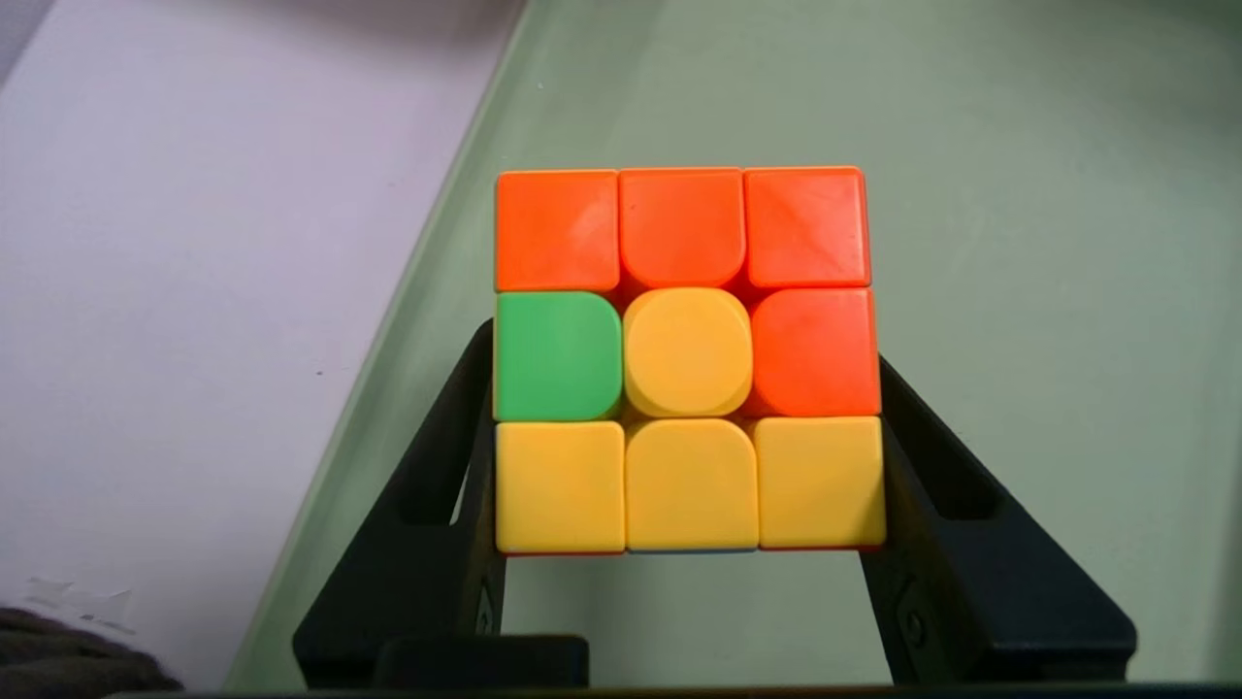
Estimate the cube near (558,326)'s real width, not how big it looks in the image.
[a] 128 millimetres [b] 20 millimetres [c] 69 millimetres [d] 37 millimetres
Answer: b
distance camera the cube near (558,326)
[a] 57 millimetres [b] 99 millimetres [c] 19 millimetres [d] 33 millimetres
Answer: b
